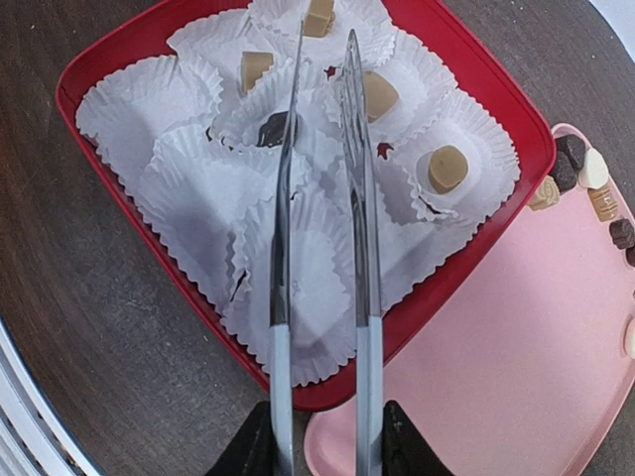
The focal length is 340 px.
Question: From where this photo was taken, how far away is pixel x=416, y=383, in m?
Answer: 0.168

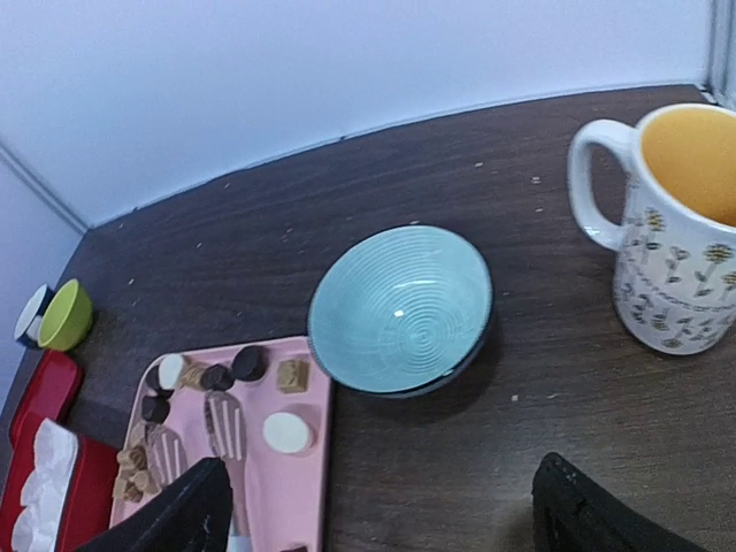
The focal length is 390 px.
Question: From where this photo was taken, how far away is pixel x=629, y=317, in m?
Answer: 0.195

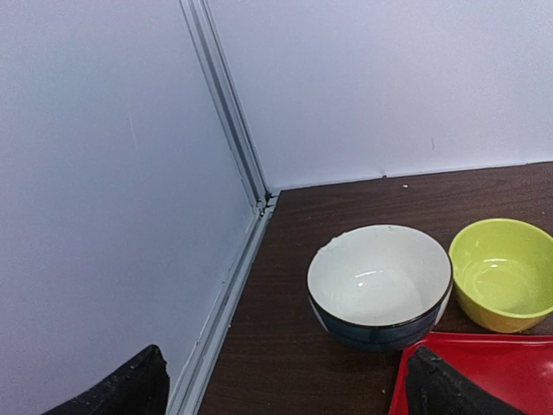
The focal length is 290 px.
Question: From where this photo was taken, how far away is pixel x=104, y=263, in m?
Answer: 0.208

